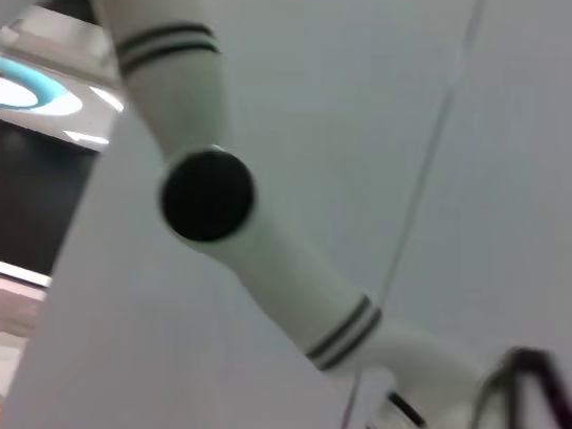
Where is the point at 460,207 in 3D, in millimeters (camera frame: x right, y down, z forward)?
(204, -8, 735)

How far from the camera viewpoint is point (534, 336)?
721 mm

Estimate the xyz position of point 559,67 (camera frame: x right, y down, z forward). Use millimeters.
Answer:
(330, -177, 755)

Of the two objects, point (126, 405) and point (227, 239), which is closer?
point (227, 239)

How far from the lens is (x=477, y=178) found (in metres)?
0.74

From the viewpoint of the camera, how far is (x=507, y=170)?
74.0cm

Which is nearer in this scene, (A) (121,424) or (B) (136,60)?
(B) (136,60)

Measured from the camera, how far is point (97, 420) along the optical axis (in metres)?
0.70

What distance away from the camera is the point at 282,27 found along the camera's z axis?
76.0 cm

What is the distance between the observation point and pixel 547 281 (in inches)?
28.61

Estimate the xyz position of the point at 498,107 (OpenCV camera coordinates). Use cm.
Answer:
(25.3, -12.8, 74.9)

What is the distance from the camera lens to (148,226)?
725 mm

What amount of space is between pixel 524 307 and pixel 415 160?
209mm

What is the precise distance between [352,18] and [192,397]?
477 millimetres

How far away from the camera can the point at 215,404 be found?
70.3 centimetres

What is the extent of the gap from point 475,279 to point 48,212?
2.73 meters

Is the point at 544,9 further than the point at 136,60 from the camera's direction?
Yes

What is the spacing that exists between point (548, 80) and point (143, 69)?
0.51 m

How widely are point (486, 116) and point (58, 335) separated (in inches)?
21.58

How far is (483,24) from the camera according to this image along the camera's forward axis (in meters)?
0.76

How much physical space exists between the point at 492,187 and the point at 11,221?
282.2cm
